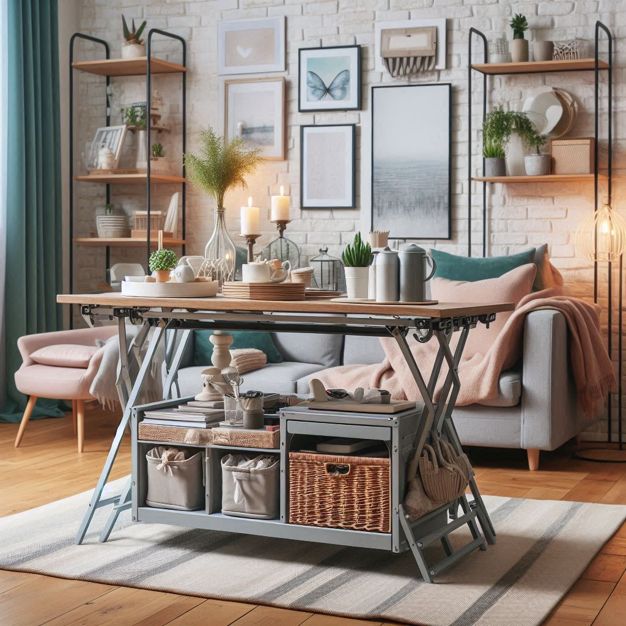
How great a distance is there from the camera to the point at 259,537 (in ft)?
9.41

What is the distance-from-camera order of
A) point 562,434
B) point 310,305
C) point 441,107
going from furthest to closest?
point 441,107, point 562,434, point 310,305

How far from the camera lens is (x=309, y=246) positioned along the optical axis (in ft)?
16.8

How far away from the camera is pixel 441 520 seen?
2.75 m

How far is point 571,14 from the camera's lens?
461cm

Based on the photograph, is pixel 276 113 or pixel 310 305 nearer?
pixel 310 305

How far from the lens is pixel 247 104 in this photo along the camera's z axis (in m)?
5.18

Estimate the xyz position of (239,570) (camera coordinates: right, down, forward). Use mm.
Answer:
(-198, 691, 2557)

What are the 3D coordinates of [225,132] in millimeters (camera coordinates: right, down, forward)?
(-481, -986, 5207)

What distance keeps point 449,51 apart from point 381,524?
3025 mm

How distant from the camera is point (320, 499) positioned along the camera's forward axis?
2.55 m

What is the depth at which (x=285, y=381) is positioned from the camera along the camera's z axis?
4.11 metres

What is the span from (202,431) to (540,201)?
2.63m

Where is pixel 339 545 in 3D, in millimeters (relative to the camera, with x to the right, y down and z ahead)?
(78, 682, 2785)

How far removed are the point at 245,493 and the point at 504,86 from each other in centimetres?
291

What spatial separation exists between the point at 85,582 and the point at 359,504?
740mm

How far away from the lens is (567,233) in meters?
4.68

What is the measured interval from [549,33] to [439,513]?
9.50 feet

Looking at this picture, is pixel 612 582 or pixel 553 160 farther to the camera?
pixel 553 160

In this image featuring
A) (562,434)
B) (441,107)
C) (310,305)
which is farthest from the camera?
(441,107)

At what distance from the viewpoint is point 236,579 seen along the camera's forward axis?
2475 millimetres

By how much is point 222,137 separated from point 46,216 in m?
1.09

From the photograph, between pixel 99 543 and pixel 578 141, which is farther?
pixel 578 141
